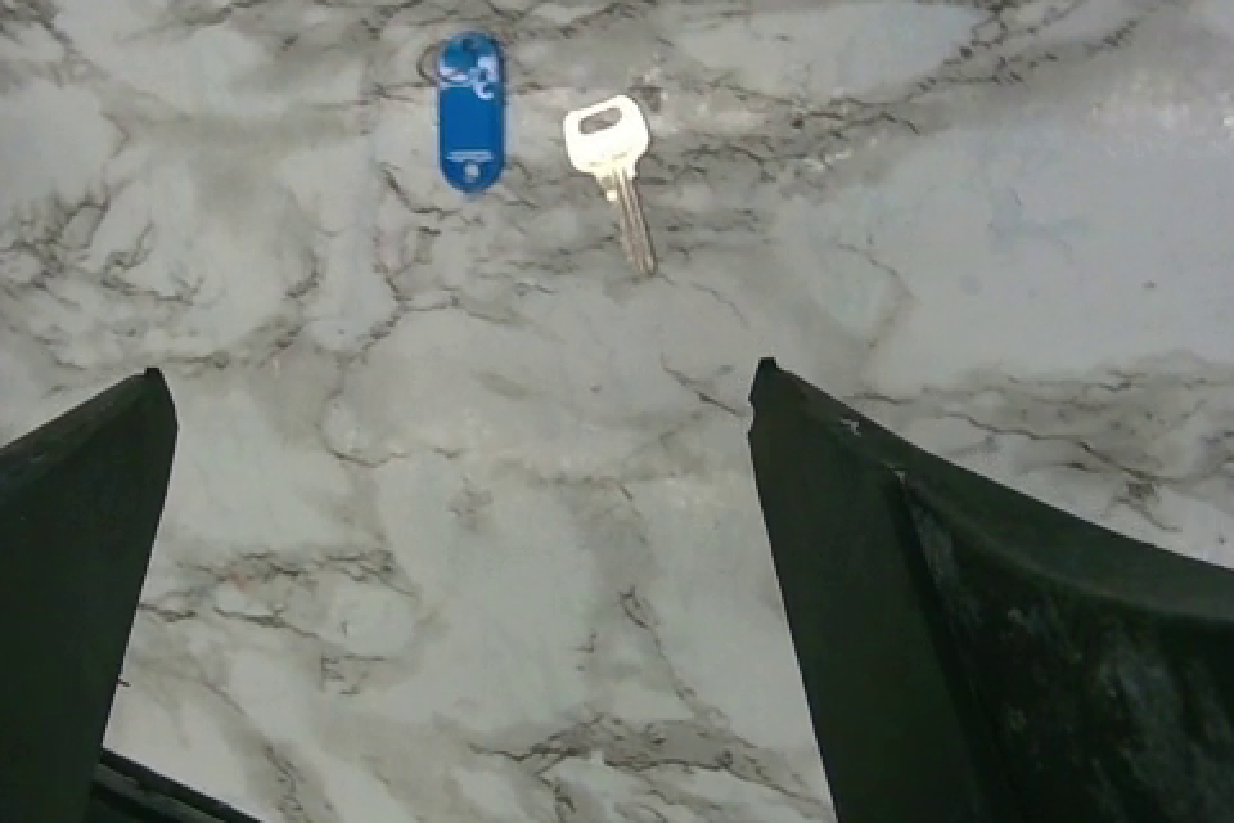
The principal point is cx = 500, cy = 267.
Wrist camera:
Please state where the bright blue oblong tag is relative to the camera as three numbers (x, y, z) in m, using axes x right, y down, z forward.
[-0.008, -0.065, 0.314]
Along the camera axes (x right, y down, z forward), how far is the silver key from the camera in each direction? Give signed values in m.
[0.032, -0.035, 0.298]
